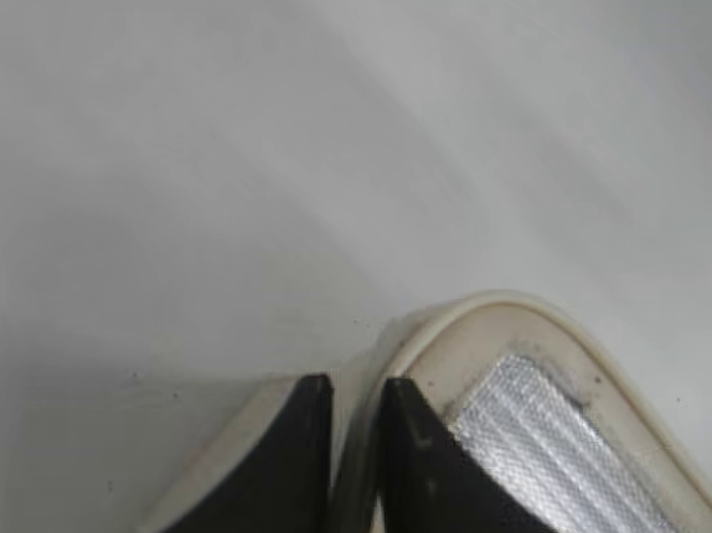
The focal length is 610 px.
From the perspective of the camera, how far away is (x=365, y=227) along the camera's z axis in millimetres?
210

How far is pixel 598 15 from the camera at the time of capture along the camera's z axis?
0.254 meters

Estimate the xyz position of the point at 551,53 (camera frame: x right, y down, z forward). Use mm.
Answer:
(78, -85, 243)

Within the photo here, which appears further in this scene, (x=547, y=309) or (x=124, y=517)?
(x=547, y=309)

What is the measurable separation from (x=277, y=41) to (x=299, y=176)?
4.7cm

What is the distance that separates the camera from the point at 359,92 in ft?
0.700

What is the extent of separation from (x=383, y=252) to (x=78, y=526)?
12.3 cm

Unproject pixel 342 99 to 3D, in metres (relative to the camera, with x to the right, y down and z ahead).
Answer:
(-0.005, -0.058, 0.211)

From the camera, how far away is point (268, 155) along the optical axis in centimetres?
20.0

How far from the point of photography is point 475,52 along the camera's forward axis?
0.759 ft

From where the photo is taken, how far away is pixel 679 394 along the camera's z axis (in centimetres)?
25.0

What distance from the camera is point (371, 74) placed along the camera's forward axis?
0.708 feet

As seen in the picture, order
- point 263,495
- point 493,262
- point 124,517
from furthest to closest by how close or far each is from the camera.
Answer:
point 493,262, point 124,517, point 263,495

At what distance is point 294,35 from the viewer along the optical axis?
0.207 m

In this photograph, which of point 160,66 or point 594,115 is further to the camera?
point 594,115

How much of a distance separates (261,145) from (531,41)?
0.119 meters

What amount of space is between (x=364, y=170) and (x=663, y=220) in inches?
5.22

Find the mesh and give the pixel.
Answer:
[565,455]
